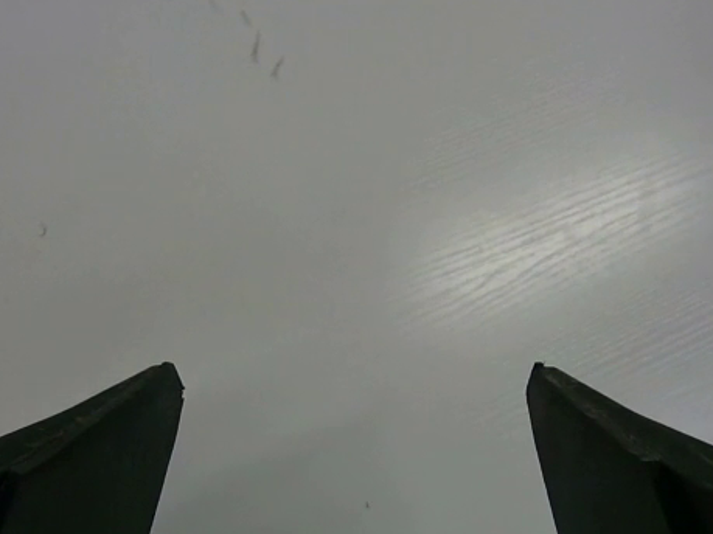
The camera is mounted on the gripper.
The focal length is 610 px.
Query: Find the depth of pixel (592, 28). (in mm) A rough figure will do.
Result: Pixel (592, 28) is at a depth of 369 millimetres.
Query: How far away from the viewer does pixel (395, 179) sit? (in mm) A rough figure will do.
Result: The z-distance from the camera to pixel (395, 179) is 360 millimetres.
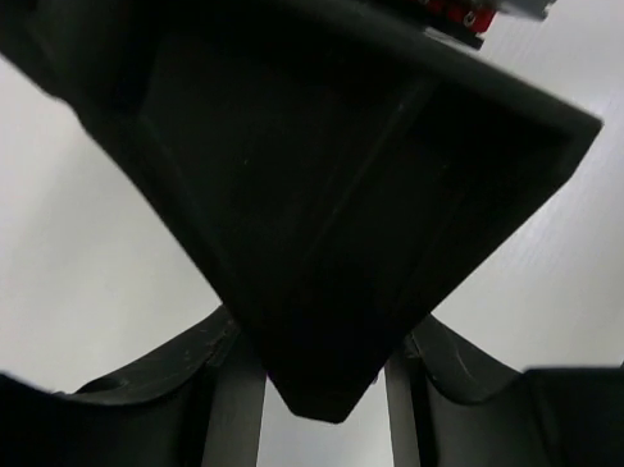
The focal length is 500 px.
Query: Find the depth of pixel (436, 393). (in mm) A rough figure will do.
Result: Pixel (436, 393) is at a depth of 65 millimetres.
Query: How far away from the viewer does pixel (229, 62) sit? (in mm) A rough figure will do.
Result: The z-distance from the camera to pixel (229, 62) is 65 millimetres.
